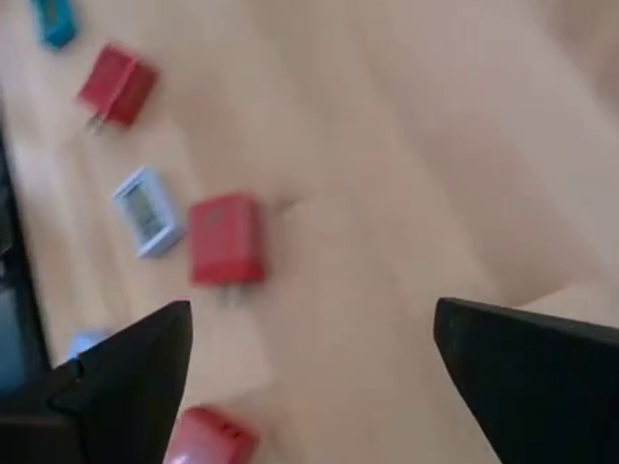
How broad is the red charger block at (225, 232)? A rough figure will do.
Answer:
47 millimetres
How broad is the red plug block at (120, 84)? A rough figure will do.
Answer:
47 millimetres
